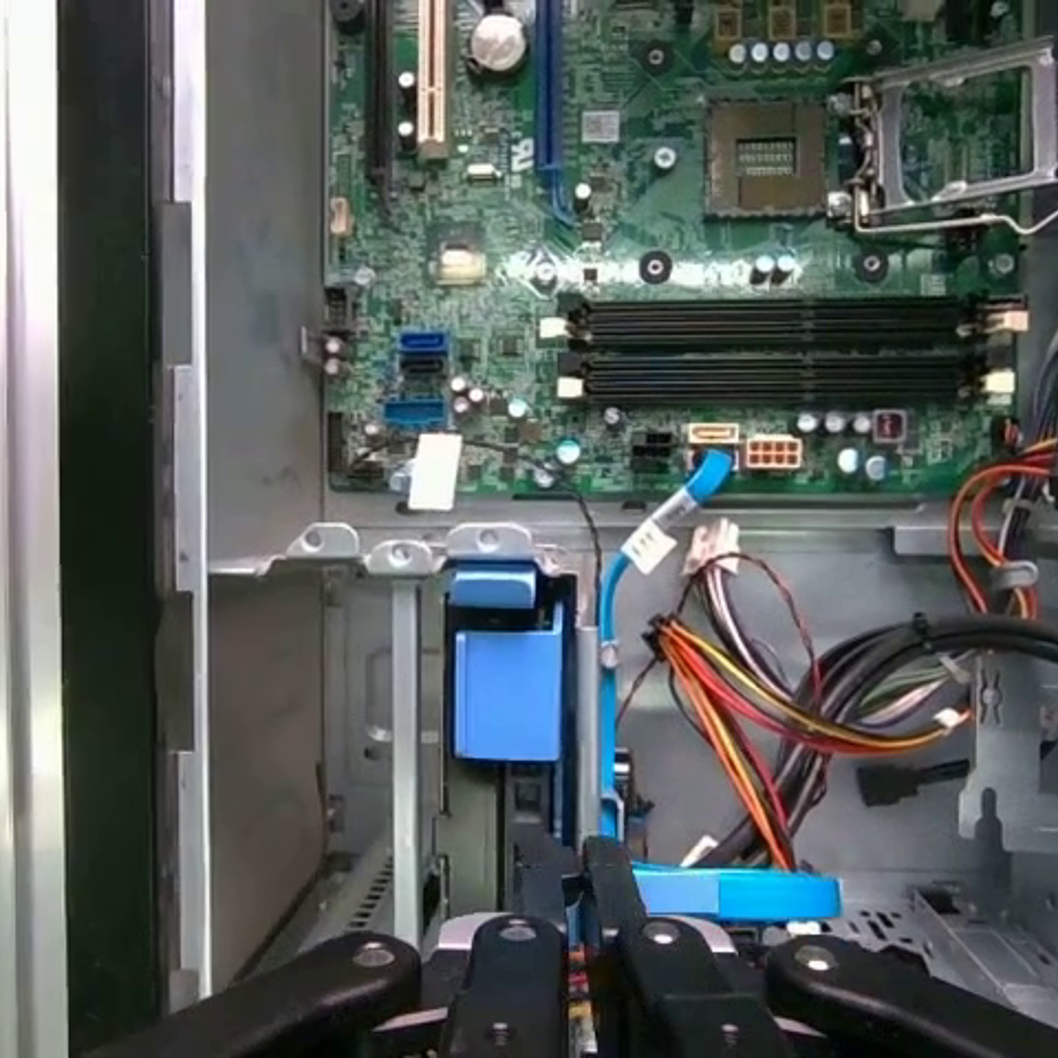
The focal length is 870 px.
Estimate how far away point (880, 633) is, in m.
0.276
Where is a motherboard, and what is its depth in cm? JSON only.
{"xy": [629, 243], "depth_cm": 31.0}
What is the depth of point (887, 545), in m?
0.313
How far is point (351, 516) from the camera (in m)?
0.328
